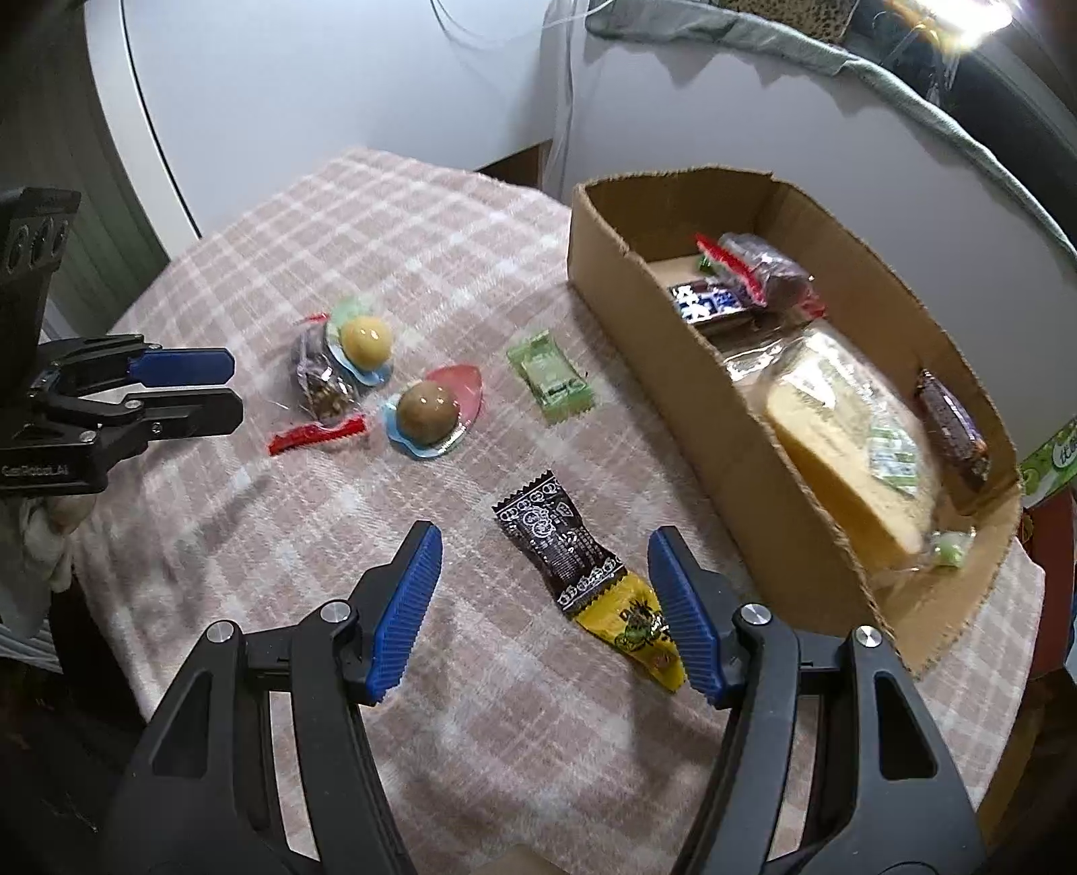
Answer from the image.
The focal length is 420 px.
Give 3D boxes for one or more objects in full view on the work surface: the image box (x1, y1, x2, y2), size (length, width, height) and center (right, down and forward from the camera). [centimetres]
- brown round candy: [396, 380, 460, 447], [2.6, 2.4, 1.5], [-4.7, -0.9, 17.6] cm
- yellow round candy: [340, 316, 392, 371], [2.4, 2.3, 2.2], [-8.3, -4.3, 19.0] cm

